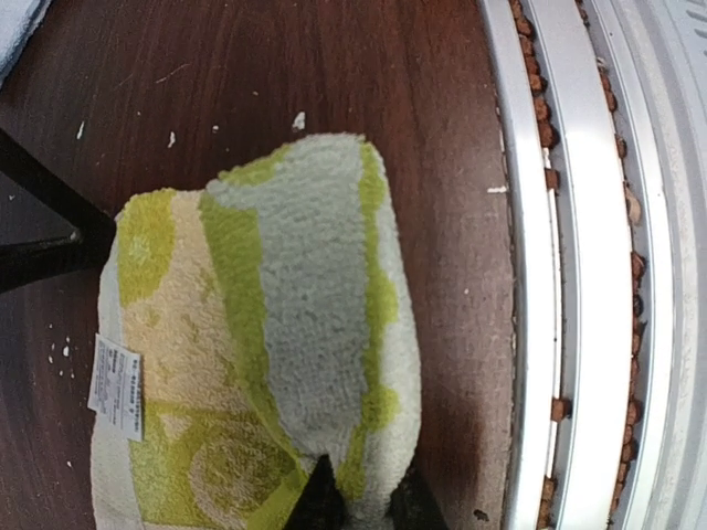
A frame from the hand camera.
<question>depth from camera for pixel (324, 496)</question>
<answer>7.0 cm</answer>
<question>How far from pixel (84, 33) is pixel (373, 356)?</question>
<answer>23.2 cm</answer>
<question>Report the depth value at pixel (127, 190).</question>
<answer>12.7 cm</answer>
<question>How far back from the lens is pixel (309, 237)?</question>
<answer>10.0 cm</answer>
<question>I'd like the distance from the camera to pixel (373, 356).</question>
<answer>9.2 cm</answer>
